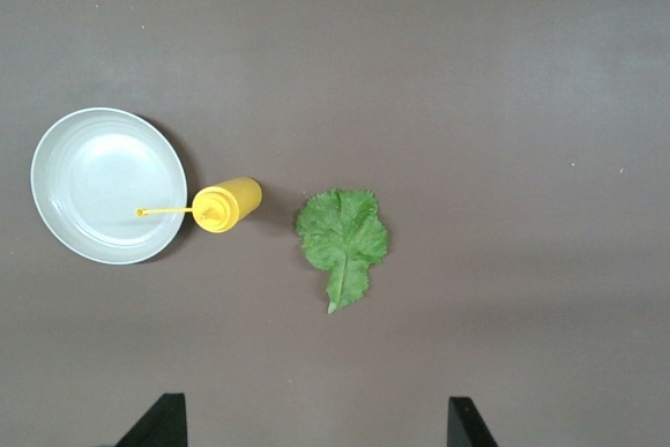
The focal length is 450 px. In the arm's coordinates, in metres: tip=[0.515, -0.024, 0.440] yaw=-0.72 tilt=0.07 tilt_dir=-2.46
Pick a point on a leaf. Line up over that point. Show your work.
Leaf: at (343, 236)
Where the gripper would land: (342, 229)
Error right in the picture: about 0.001 m
Error up in the picture: about -0.010 m
Picture right, in the arm's axes = (cos(yaw), sin(yaw)) = (cos(-0.72), sin(-0.72)) = (0.752, -0.659)
Picture up, in the arm's axes = (-sin(yaw), cos(yaw)) = (0.659, 0.752)
Move = error right * picture right + error up * picture up = 0.001 * (0.752, -0.659) + (-0.010) * (0.659, 0.752) = (-0.006, -0.008) m
Target = tip + move = (0.515, -0.024) + (-0.006, -0.008) = (0.509, -0.032) m
Distance to move = sqrt((-0.006)^2 + (-0.008)^2) = 0.010 m
Lined up already (within 0.02 m)? 0.010 < 0.02, so yes
